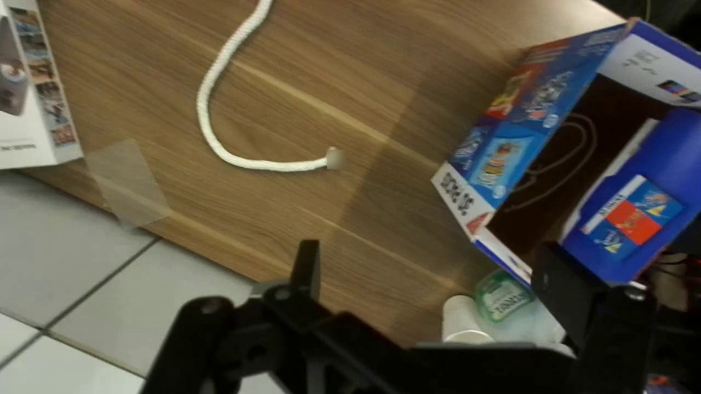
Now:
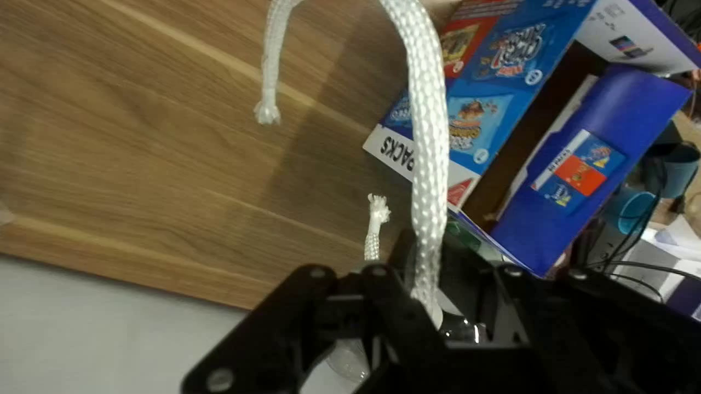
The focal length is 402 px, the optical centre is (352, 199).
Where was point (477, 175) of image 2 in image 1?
[493, 209]
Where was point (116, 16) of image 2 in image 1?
[244, 75]
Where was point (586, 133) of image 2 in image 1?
[641, 179]
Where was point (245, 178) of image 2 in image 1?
[327, 199]
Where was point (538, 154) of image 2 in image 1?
[591, 197]
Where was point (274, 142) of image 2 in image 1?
[353, 171]
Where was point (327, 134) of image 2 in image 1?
[398, 167]
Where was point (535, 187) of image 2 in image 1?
[586, 231]
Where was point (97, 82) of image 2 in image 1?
[229, 121]
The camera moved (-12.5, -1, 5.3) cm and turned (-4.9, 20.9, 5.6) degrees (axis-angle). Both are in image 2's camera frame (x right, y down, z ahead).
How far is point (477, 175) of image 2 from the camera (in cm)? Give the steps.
Match in image 1: (493, 209)
Lens distortion: small
Corrected for the turn = (493, 209) rotated by (4.9, -20.9, -5.6) degrees = (340, 169)
Shift in x = 340 - 477 = -137 px
Pixels from centre = 340 - 352 = -12 px
Depth = (focal length * move right - pixels from centre * move ahead) / shift = (402 * (-12.5) - (-12) * 5.3) / (-137) = (-5025 - (-63.6)) / (-137) = -4961.4 / (-137) = 36.2 cm
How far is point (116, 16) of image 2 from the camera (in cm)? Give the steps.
Match in image 1: (244, 75)
Lens distortion: small
Corrected for the turn = (244, 75) rotated by (4.9, -20.9, -5.6) degrees = (35, 28)
Shift in x = 35 - 116 = -81 px
Pixels from centre = 35 - 352 = -317 px
Depth = (focal length * move right - pixels from centre * move ahead) / shift = (402 * (-12.5) - (-317) * 5.3) / (-81) = (-5025 - (-1680.1)) / (-81) = -3344.9 / (-81) = 41.3 cm
